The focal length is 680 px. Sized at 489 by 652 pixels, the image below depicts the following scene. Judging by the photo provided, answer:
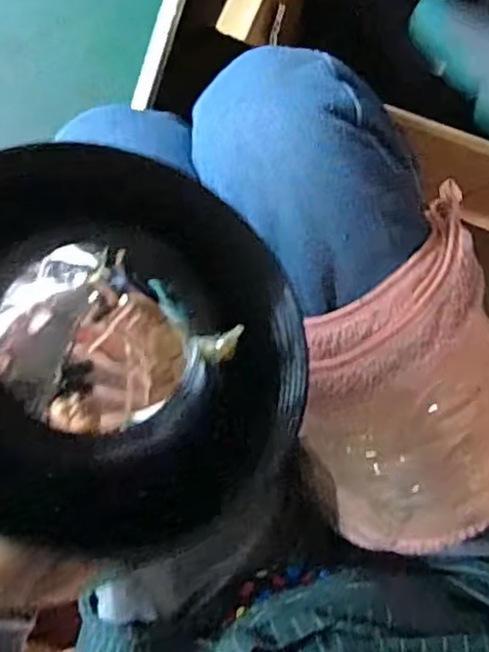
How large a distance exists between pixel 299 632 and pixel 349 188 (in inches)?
9.65

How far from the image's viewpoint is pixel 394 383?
0.356m

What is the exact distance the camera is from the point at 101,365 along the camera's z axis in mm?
241

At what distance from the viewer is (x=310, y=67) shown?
1.074 ft

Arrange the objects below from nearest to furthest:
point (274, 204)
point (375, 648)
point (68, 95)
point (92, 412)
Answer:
1. point (92, 412)
2. point (274, 204)
3. point (375, 648)
4. point (68, 95)

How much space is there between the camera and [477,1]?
0.870 ft

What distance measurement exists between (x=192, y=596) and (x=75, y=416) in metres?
0.254

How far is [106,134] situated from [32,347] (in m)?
0.153

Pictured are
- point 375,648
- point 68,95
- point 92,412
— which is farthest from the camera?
point 68,95

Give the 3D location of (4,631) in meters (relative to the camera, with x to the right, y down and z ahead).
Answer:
(-0.109, 0.139, 0.372)

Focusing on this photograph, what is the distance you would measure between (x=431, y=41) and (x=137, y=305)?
0.537 ft

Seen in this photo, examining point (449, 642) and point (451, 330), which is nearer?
point (451, 330)

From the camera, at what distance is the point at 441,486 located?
404 millimetres

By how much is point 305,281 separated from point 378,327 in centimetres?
4.5

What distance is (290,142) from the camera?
0.320 meters

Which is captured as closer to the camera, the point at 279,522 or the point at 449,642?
the point at 449,642

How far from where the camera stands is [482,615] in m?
0.413

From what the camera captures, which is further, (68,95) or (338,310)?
(68,95)

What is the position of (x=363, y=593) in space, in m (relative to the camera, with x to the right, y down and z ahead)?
(0.074, 0.155, 0.433)

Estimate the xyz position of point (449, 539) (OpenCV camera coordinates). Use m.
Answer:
(0.124, 0.124, 0.421)

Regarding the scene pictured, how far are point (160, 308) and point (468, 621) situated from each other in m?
0.285

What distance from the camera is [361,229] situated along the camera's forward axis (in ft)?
1.105

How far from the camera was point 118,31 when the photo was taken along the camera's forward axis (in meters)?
0.450
